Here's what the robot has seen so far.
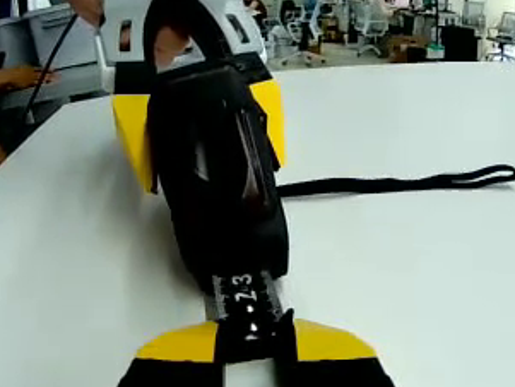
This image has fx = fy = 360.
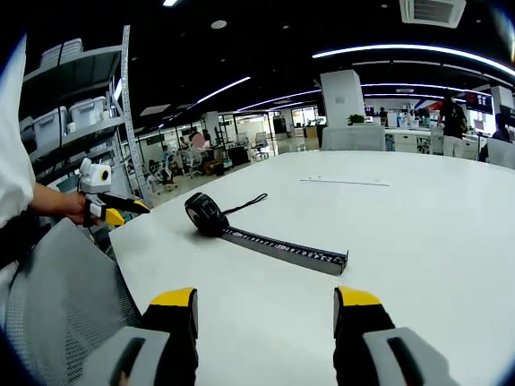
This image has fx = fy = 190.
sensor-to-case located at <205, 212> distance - 362 mm
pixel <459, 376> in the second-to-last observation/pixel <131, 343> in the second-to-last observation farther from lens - Pixel <131, 343> in the second-to-last observation
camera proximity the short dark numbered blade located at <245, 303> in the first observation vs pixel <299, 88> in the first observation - The short dark numbered blade located at <245, 303> in the first observation
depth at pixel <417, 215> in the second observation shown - 278 mm
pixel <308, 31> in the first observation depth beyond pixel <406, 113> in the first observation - 3797 mm
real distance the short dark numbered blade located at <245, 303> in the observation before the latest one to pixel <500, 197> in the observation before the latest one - 181 mm
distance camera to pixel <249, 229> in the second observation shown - 385 mm
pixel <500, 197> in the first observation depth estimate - 198 mm
